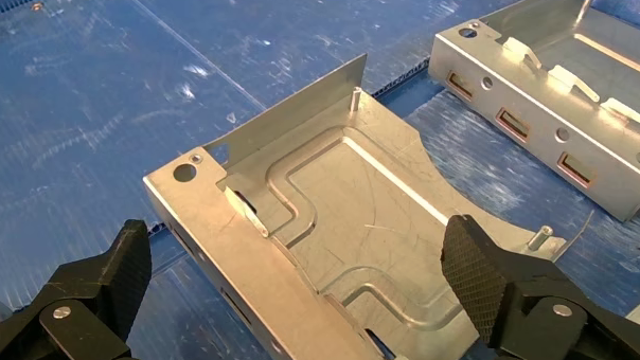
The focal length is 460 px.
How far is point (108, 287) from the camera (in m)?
0.12
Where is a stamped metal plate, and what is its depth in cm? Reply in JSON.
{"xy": [308, 222], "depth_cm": 18.6}
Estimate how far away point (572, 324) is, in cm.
9.7
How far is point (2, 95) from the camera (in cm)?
25.5
